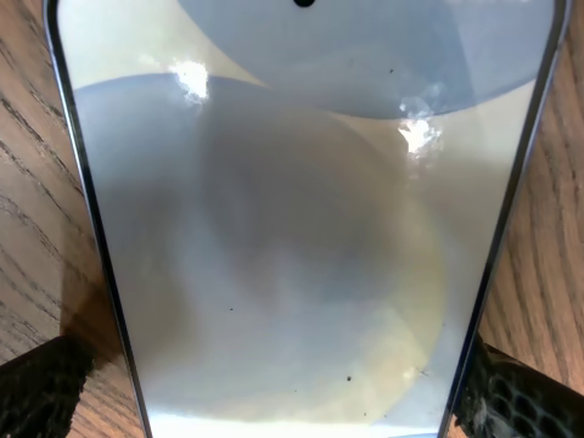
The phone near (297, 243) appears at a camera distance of 8.1 cm.
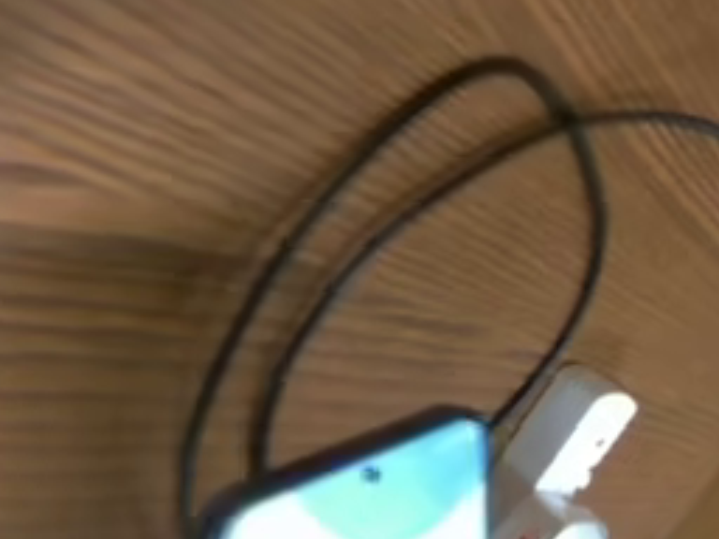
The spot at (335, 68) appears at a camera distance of 23.5 cm.
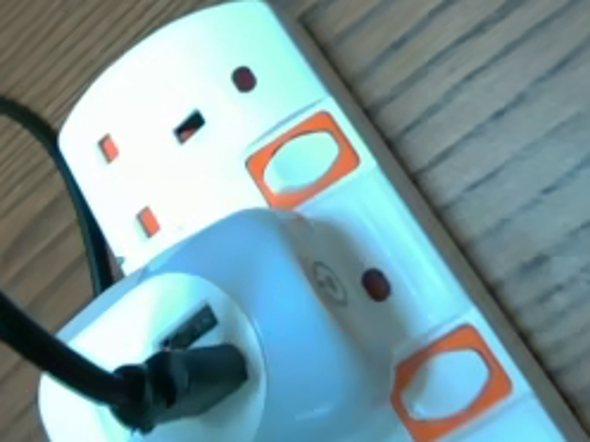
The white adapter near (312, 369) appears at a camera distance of 13.0 cm.
